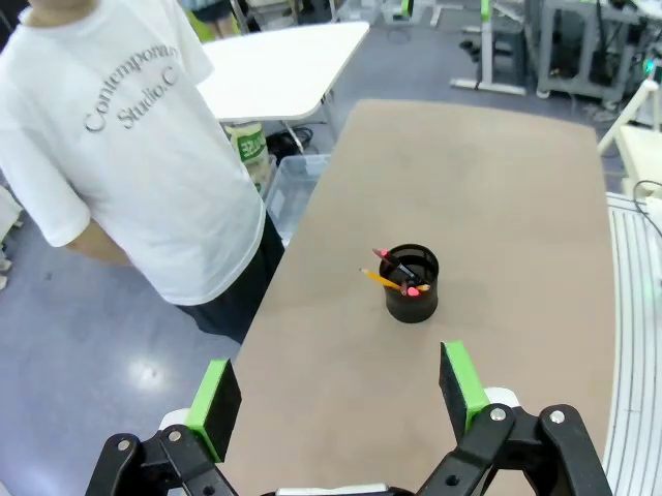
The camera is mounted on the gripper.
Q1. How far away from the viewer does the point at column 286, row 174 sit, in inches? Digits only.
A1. 79.0

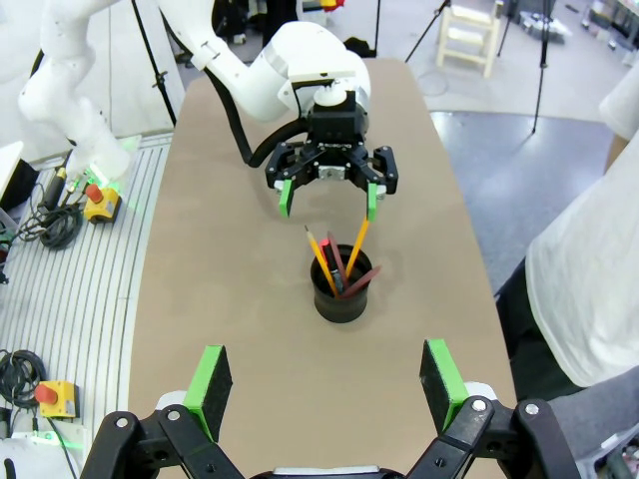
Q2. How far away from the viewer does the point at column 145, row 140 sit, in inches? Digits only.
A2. 38.6

